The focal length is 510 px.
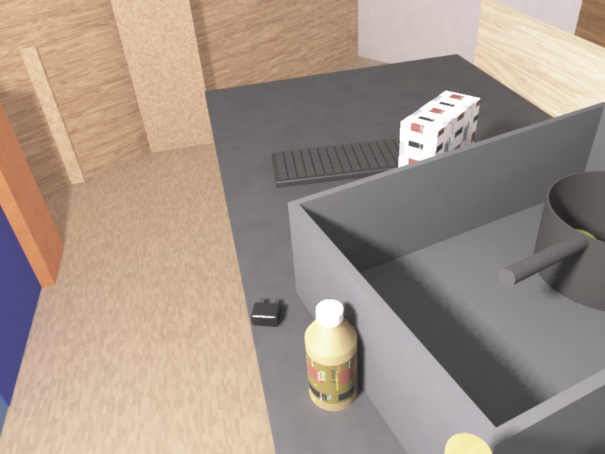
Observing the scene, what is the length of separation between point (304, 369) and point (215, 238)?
1734 mm

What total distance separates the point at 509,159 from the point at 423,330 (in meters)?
0.328

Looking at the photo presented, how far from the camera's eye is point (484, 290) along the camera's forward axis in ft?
2.551

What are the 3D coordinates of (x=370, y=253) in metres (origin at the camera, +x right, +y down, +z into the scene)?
(0.107, 0.041, 0.813)

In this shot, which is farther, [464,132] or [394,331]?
[464,132]

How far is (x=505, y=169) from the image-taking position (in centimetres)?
85.1

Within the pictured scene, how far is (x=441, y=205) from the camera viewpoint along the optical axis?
828 millimetres

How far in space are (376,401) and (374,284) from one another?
0.218m

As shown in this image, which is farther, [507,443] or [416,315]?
[416,315]

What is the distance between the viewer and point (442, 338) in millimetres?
708

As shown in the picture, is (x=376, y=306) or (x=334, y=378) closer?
(x=376, y=306)

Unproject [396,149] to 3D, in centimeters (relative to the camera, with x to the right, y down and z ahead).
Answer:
(20.4, -16.8, 111.7)

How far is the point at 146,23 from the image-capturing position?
8.767ft

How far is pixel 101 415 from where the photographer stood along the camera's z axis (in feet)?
5.422

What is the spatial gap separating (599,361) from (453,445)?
42.4 cm

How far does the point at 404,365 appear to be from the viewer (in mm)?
517

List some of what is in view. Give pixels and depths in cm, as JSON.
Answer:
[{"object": "bottle", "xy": [331, 358], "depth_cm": 57.3}, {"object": "plug", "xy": [266, 313], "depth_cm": 74.3}]

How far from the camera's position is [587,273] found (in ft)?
2.328
